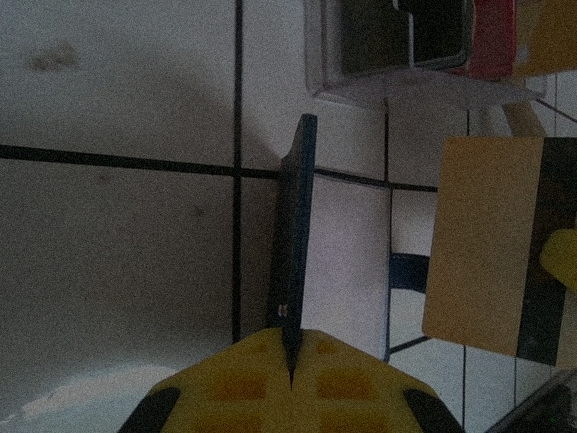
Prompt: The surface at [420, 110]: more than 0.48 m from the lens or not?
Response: No

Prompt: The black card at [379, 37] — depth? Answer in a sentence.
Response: It's roughly 0.156 m from the lens.

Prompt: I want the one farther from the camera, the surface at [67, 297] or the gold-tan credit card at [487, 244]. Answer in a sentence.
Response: The gold-tan credit card at [487, 244] is farther.

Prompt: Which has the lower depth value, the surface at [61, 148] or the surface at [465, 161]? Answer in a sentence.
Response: The surface at [61, 148] is closer.

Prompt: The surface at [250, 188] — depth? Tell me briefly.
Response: Approximately 0.153 m.

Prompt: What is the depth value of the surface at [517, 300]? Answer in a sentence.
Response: The surface at [517, 300] sits about 0.137 m away.

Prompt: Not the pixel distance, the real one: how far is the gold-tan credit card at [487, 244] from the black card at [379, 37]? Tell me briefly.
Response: About 0.099 m, straight-line.

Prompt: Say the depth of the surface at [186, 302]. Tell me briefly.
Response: Maybe 0.136 m.

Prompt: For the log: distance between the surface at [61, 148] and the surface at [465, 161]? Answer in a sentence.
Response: They're about 0.147 m apart.

